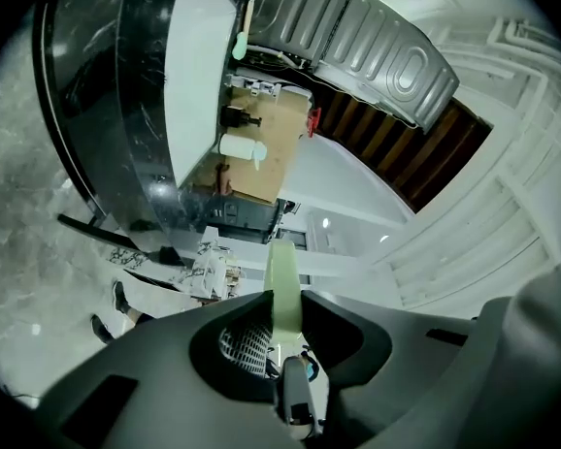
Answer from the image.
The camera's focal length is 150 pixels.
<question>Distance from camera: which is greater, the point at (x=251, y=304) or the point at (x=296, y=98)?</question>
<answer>the point at (x=296, y=98)</answer>
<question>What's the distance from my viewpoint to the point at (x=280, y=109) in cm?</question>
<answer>51.0cm</answer>
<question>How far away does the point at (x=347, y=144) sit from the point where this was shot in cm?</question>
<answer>191.7cm</answer>
